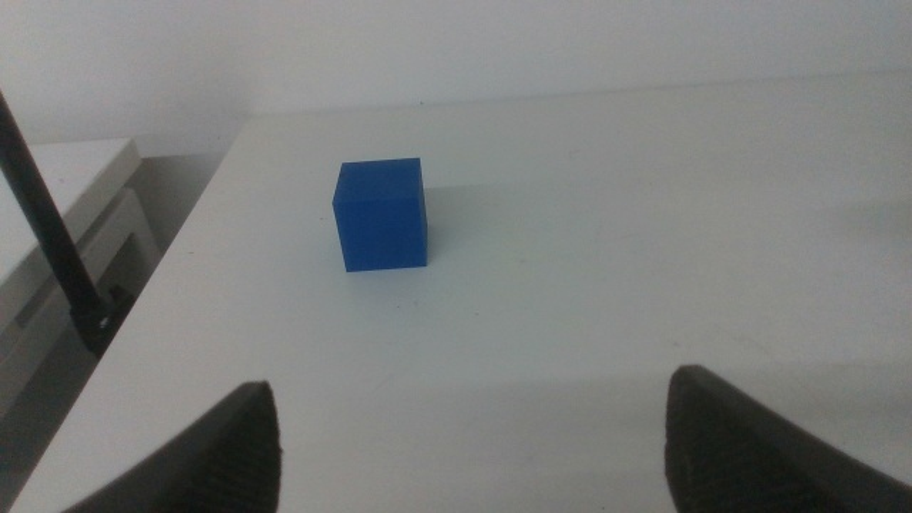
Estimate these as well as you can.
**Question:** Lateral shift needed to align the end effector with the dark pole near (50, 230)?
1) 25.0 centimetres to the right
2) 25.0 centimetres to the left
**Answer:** 2) 25.0 centimetres to the left

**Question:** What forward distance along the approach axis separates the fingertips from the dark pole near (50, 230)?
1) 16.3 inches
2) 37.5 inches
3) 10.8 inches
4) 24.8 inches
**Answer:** 3) 10.8 inches

